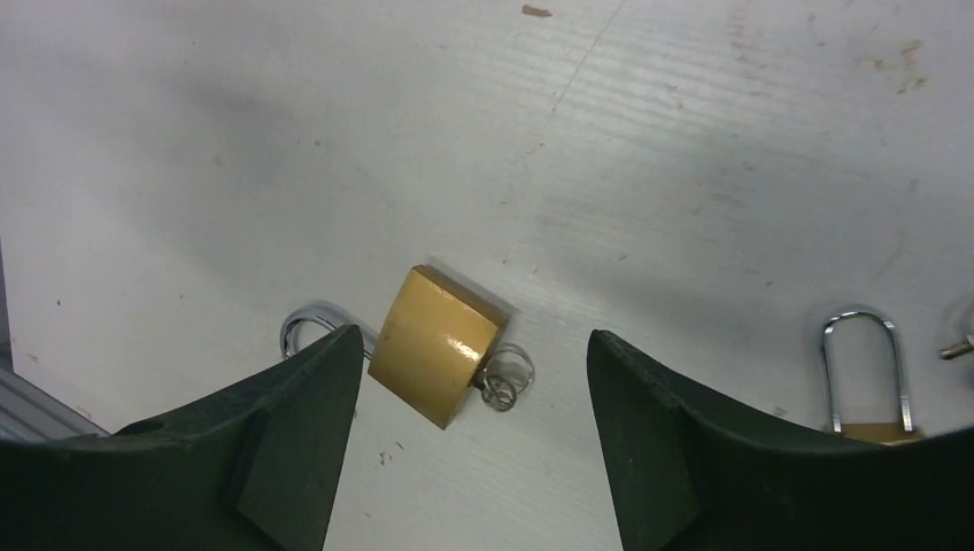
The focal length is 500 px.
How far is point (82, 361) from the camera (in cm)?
38.3
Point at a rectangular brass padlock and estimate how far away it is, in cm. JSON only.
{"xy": [445, 324], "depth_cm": 23.1}
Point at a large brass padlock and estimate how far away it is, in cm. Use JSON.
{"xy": [901, 429], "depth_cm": 17.9}
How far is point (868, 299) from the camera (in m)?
0.176
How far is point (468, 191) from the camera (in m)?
0.226
